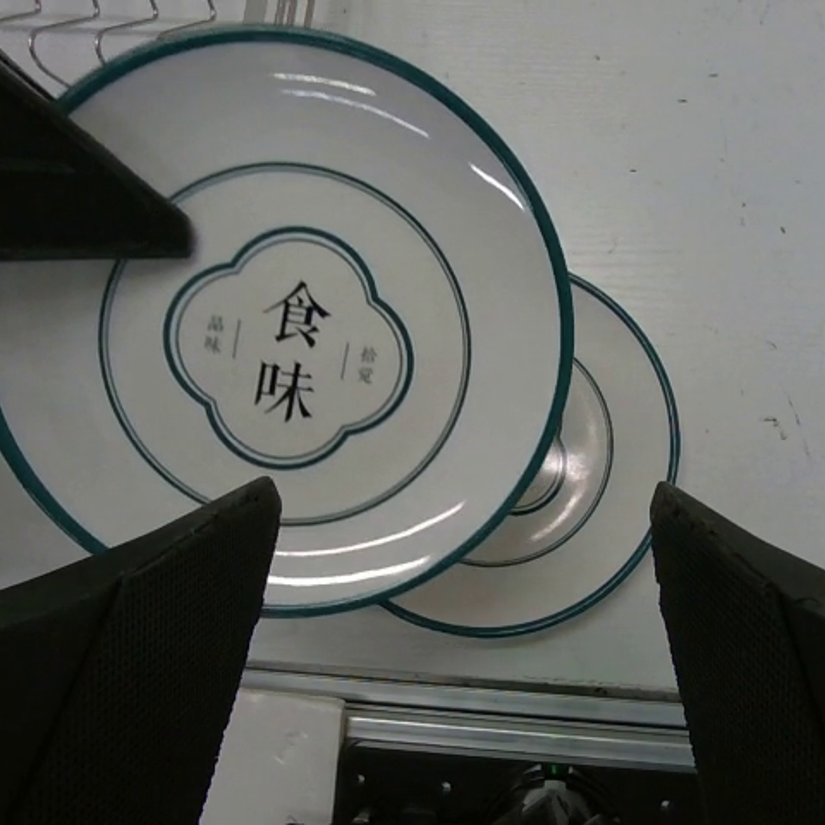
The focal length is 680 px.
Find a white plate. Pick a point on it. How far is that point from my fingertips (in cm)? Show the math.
Where the fingertips would meet: pixel (461, 497), depth ~ 14.9 cm
White plate: pixel (576, 533), depth ~ 31.5 cm
Forward = object depth - fingertip depth = 31.5 - 14.9 = 16.6 cm
Right of the fingertips ~ 4.7 cm
Down from the fingertips ~ 3.5 cm
Distance = sqrt(forward**2 + right**2 + down**2) = sqrt(16.6**2 + 4.7**2 + 3.5**2) = 17.6 cm
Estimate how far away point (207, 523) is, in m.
0.115
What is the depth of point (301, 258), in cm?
20.9
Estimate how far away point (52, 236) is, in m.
0.177
